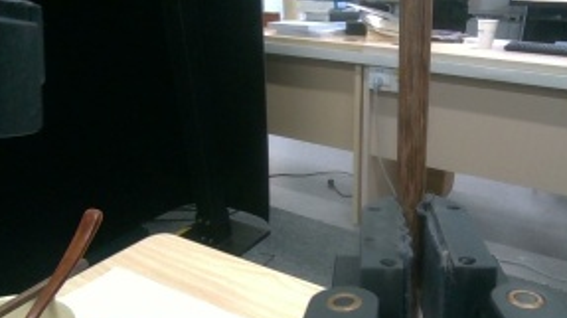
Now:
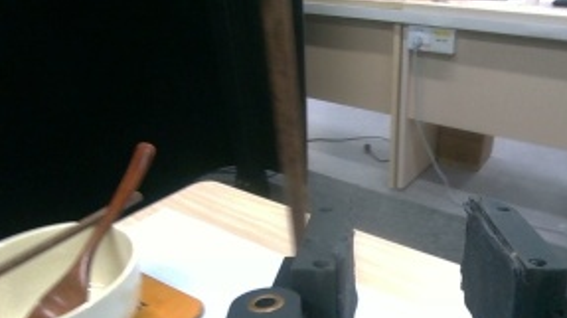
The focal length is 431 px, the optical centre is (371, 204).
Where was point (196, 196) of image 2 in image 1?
[149, 251]
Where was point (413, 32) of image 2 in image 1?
[374, 73]
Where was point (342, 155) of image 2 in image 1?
[305, 190]
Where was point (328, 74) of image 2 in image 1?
[291, 111]
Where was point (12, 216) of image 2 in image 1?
out of view
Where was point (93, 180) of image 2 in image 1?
[41, 224]
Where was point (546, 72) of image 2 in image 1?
[500, 112]
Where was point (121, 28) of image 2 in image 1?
[76, 68]
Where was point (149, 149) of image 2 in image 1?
[96, 214]
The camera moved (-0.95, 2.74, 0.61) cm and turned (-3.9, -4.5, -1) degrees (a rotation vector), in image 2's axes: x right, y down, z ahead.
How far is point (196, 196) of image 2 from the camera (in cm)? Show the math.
In image 1: (149, 251)
Lens distortion: small
Corrected for the turn = (149, 251) rotated by (3.9, 4.5, 1) degrees = (191, 217)
Shift in y = 217 − 196 = 21 px
Pixels from centre = 217 − 204 = 13 px
Depth = (focal length × move down − pixels from centre × move ahead) ÷ shift = (431 × 2.74 − 13 × 0.61) ÷ 21 = (1180.94 − 7.93) ÷ 21 = 1173.01 ÷ 21 = 55.9 cm
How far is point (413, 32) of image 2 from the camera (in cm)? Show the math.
In image 1: (374, 73)
Lens distortion: small
Corrected for the turn = (374, 73) rotated by (3.9, 4.5, 1) degrees = (411, 40)
Shift in y = 40 − 32 = 8 px, too small to triangulate
Depth ≈ 150.7 cm
